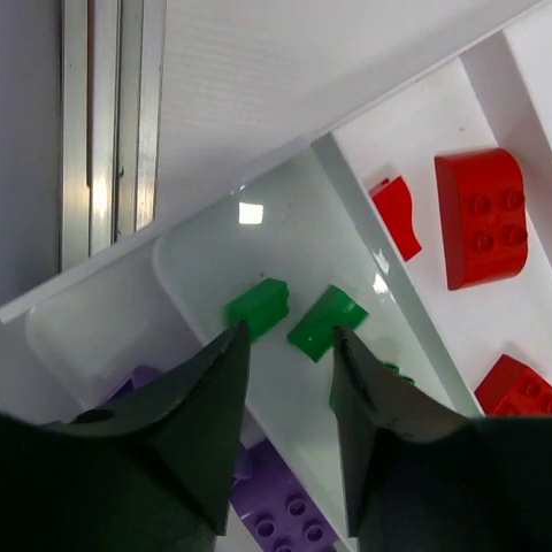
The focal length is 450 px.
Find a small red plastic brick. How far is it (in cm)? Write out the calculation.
Pixel: (392, 198)
Edge pixels: (384, 181), (419, 251)
Apparent size = sqrt((419 - 384)**2 + (251 - 181)**2) = 78 px
Actual size ~ 3.4 cm
Distance from the camera = focal length * actual size / apparent size = 450 * 3.4 / 78 = 19.6 cm
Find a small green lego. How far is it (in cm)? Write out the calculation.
Pixel: (261, 305)
Edge pixels: (247, 292), (274, 326)
Apparent size = sqrt((274 - 247)**2 + (326 - 292)**2) = 43 px
Actual size ~ 1.8 cm
Distance from the camera = focal length * actual size / apparent size = 450 * 1.8 / 43 = 18.8 cm
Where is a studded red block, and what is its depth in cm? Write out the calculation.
Pixel: (482, 183)
Edge pixels: (476, 152), (490, 281)
Apparent size = sqrt((490 - 476)**2 + (281 - 152)**2) = 130 px
Actual size ~ 5.9 cm
Distance from the camera = focal length * actual size / apparent size = 450 * 5.9 / 130 = 20.4 cm
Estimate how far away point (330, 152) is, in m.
0.187
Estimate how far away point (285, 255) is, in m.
0.198
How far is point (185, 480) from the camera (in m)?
0.079
